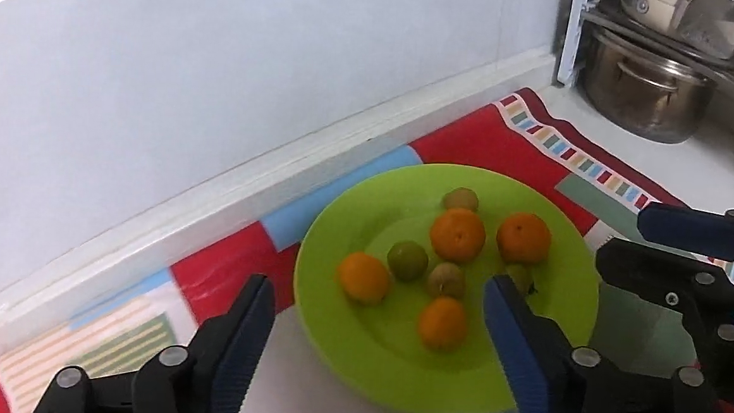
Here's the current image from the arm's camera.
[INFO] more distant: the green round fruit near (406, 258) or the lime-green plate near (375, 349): the green round fruit
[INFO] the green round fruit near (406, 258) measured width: 0.027 m
